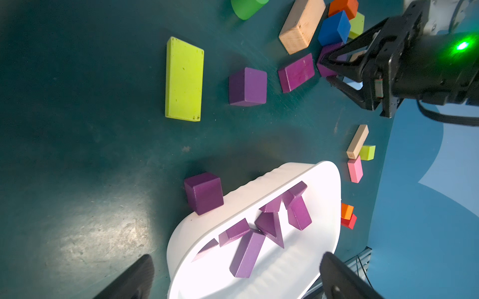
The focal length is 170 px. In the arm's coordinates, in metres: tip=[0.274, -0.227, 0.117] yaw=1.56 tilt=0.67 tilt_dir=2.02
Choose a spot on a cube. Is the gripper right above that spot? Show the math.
Cube: at (248, 82)
Spot straight below the gripper: (180, 197)
Error right in the picture ≈ 0.062 m
Error up in the picture ≈ 0.108 m
Picture right, in the arm's axes = (cos(yaw), sin(yaw)) = (cos(1.56), sin(1.56)) = (0.011, 1.000)
Picture up, in the arm's axes = (-sin(yaw), cos(yaw)) = (-1.000, 0.011)
Move = error right · picture right + error up · picture up = 0.062 · (0.011, 1.000) + 0.108 · (-1.000, 0.011) = (-0.107, 0.063) m
New position = tip + move = (0.274, -0.227) + (-0.107, 0.063) = (0.167, -0.164) m
Distance to move = √((-0.107)² + 0.063²) = 0.124 m
Lined up (within 0.02 m)? 0.124 ≥ 0.02, so no
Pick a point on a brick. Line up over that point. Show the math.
Brick: at (298, 72)
Spot straight below the gripper: (180, 197)
Error right in the picture ≈ 0.158 m
Error up in the picture ≈ 0.135 m
Picture right, in the arm's axes = (cos(yaw), sin(yaw)) = (cos(1.56), sin(1.56)) = (0.011, 1.000)
Picture up, in the arm's axes = (-sin(yaw), cos(yaw)) = (-1.000, 0.011)
Move = error right · picture right + error up · picture up = 0.158 · (0.011, 1.000) + 0.135 · (-1.000, 0.011) = (-0.133, 0.159) m
New position = tip + move = (0.274, -0.227) + (-0.133, 0.159) = (0.141, -0.068) m
Distance to move = √((-0.133)² + 0.159²) = 0.207 m
Lined up to begin with (within 0.02 m)? 0.207 ≥ 0.02, so no
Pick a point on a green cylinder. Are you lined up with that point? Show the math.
Green cylinder: at (242, 10)
Spot straight below the gripper: (180, 197)
Error right in the picture ≈ 0.068 m
Error up in the picture ≈ 0.176 m
Picture right, in the arm's axes = (cos(yaw), sin(yaw)) = (cos(1.56), sin(1.56)) = (0.011, 1.000)
Picture up, in the arm's axes = (-sin(yaw), cos(yaw)) = (-1.000, 0.011)
Move = error right · picture right + error up · picture up = 0.068 · (0.011, 1.000) + 0.176 · (-1.000, 0.011) = (-0.175, 0.070) m
New position = tip + move = (0.274, -0.227) + (-0.175, 0.070) = (0.099, -0.157) m
Distance to move = √((-0.175)² + 0.070²) = 0.188 m
Lined up (within 0.02 m)? 0.188 ≥ 0.02, so no
